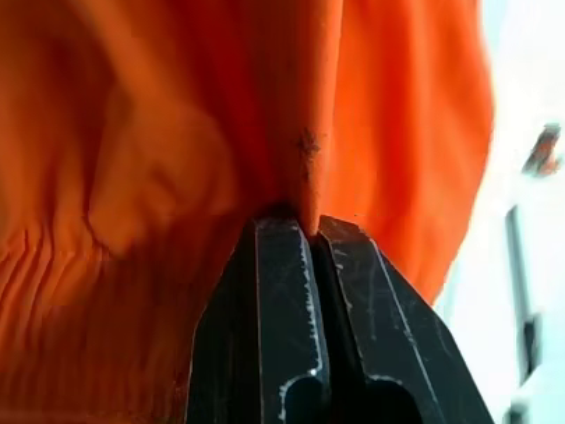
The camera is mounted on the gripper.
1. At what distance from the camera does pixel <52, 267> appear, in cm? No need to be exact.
9
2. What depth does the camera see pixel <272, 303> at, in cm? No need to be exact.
7
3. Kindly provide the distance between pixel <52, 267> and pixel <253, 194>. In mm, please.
36
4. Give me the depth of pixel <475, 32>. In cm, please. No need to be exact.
17
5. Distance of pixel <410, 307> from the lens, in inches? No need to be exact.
3
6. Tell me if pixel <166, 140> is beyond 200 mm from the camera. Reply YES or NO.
NO.
